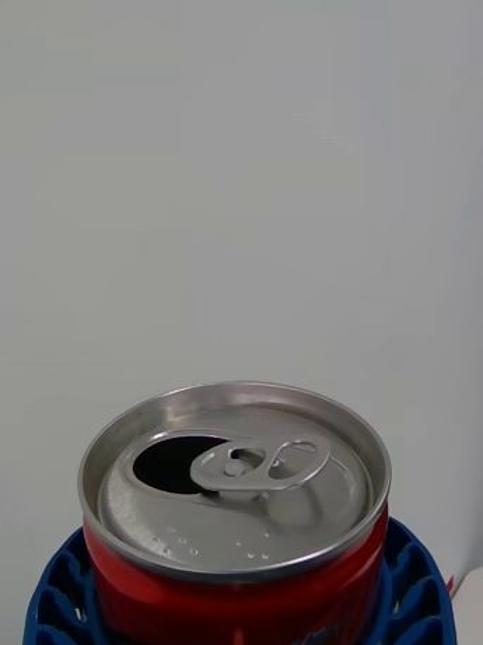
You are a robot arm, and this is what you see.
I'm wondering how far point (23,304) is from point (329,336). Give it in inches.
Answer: about 9.0 in
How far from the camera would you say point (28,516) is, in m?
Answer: about 0.247 m
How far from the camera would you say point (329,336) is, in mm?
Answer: about 402 mm
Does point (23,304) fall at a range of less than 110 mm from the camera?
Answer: no
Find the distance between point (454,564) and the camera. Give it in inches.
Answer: about 25.8 in
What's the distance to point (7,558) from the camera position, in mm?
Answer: about 242 mm
